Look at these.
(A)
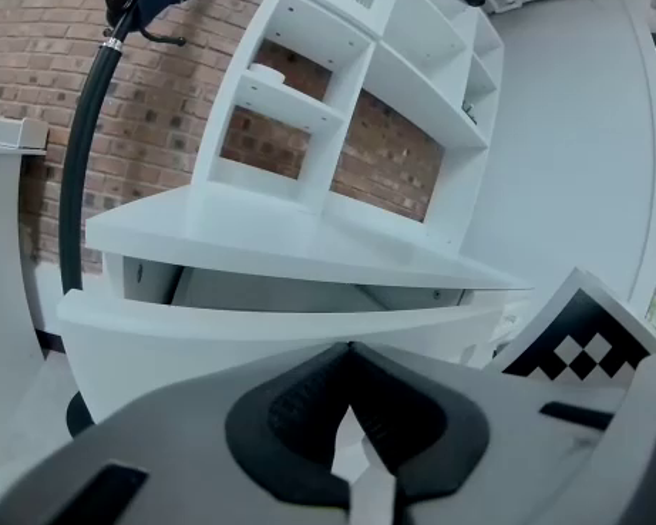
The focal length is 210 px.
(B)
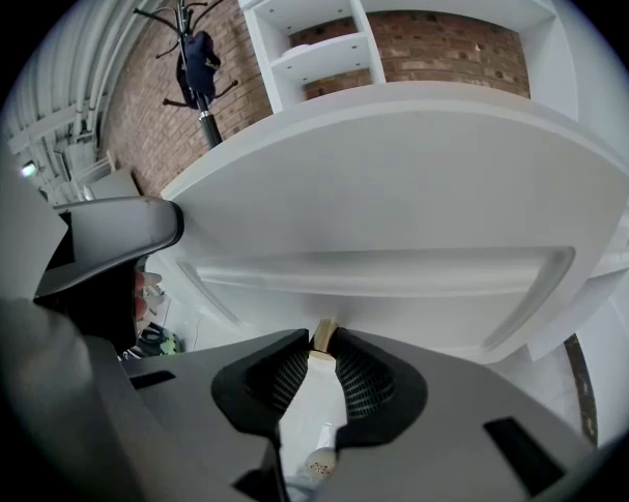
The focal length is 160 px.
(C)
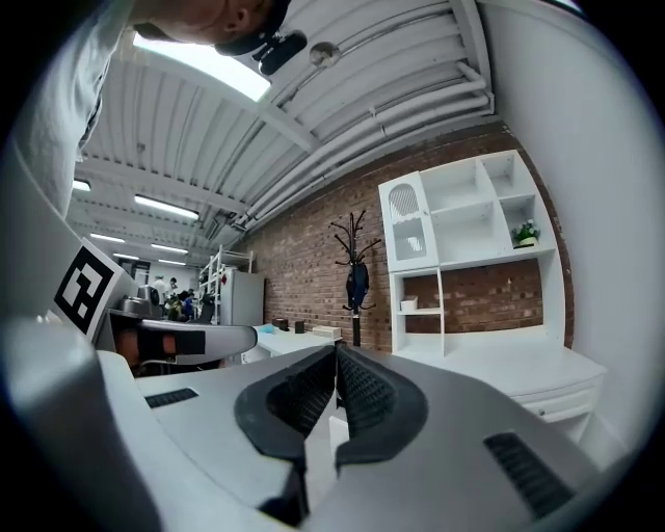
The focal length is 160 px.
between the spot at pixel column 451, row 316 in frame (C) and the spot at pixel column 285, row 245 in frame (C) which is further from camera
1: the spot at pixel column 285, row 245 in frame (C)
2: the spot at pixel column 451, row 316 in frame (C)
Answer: 1
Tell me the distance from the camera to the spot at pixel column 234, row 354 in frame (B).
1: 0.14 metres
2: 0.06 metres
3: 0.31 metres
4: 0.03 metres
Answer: 2
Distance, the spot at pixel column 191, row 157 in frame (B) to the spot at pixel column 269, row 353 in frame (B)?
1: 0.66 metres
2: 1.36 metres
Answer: 2
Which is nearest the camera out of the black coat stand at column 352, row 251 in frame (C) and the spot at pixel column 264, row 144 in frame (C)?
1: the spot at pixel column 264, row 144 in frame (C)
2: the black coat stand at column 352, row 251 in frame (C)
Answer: 2
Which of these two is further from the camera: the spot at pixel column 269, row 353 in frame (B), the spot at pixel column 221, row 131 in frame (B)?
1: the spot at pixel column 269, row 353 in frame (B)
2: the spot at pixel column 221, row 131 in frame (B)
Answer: 2
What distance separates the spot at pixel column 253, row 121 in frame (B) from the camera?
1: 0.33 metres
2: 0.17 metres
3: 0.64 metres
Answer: 3
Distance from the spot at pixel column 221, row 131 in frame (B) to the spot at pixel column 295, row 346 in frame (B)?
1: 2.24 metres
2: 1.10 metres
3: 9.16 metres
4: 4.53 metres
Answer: 2
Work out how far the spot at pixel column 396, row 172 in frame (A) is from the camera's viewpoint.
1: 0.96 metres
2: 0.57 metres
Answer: 1
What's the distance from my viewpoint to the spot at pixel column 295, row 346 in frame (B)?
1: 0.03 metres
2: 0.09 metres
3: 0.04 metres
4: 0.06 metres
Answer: 2
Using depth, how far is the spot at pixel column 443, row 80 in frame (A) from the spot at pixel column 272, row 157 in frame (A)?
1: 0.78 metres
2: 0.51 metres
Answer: 1
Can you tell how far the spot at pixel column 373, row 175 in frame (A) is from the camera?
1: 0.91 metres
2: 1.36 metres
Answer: 1
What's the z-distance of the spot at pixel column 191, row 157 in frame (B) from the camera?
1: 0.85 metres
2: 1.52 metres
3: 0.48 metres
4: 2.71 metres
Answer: 1
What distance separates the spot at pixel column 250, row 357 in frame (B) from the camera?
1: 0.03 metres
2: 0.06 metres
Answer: 2
